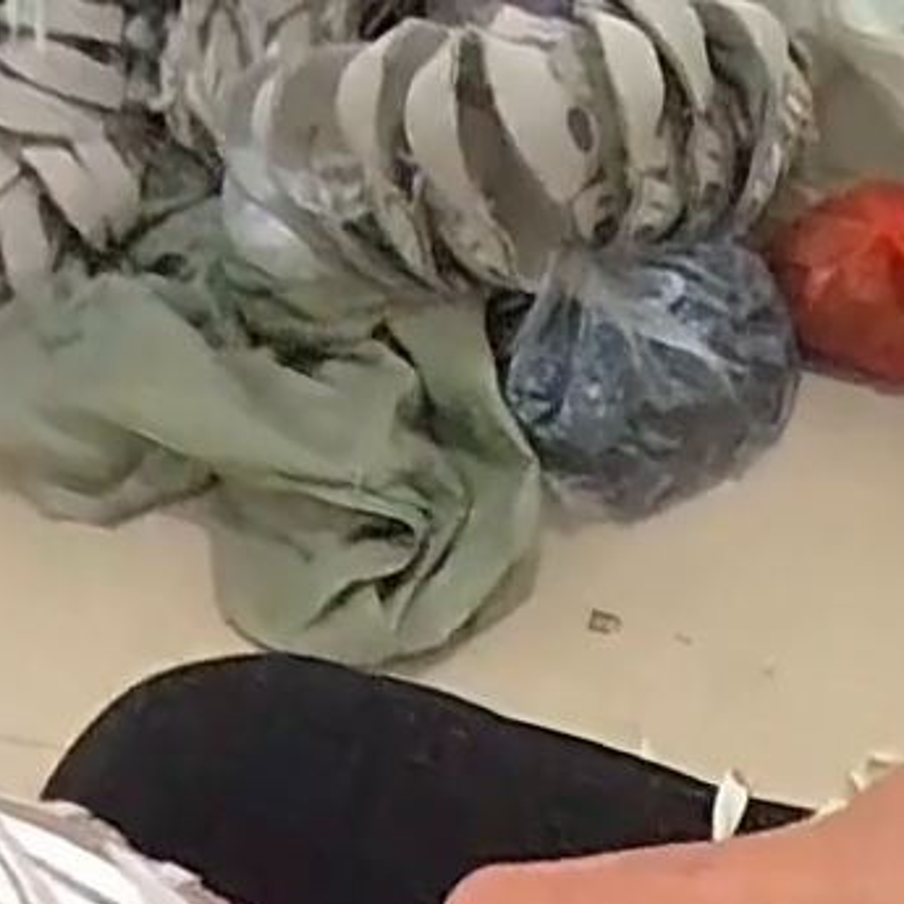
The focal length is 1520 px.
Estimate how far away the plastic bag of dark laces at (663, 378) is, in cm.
111.8
